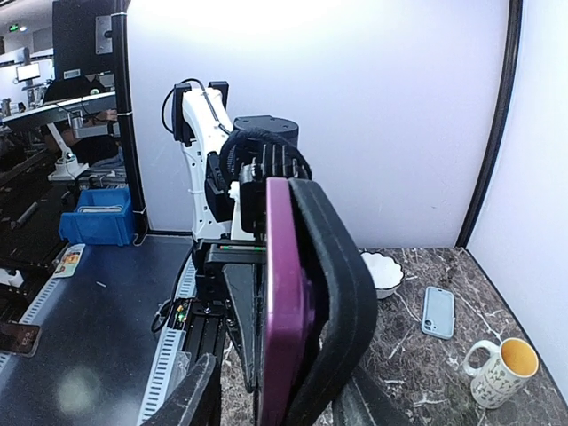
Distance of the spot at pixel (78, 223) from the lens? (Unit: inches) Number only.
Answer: 28.9
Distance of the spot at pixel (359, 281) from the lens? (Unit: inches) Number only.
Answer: 2.5
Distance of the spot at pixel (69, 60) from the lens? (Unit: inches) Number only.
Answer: 24.6
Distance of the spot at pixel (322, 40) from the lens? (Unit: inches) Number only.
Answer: 24.5
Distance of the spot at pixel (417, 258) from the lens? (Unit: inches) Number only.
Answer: 31.4
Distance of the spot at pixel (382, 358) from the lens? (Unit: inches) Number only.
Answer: 20.6
